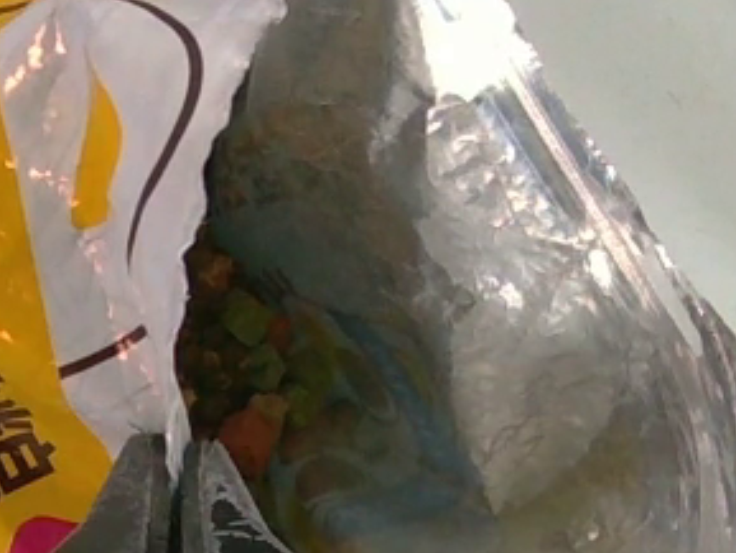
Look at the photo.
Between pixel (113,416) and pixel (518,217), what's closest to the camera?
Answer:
pixel (113,416)
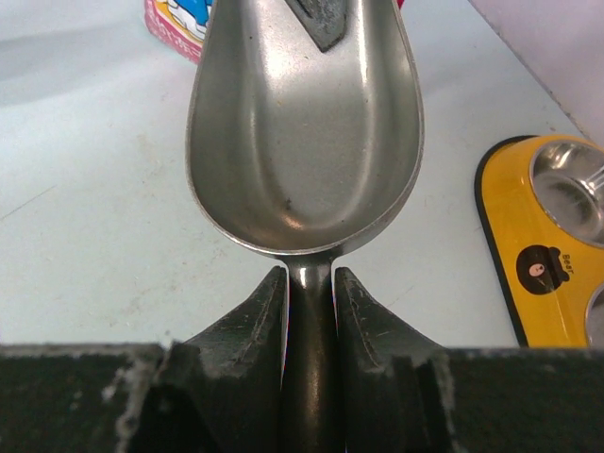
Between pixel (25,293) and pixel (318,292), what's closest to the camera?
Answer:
pixel (318,292)
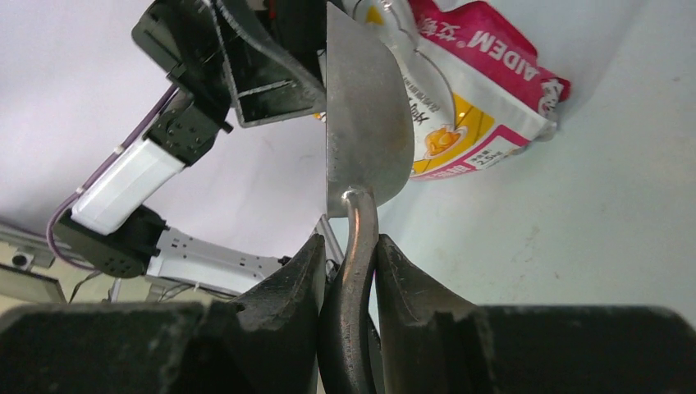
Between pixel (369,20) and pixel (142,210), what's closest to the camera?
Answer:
pixel (369,20)
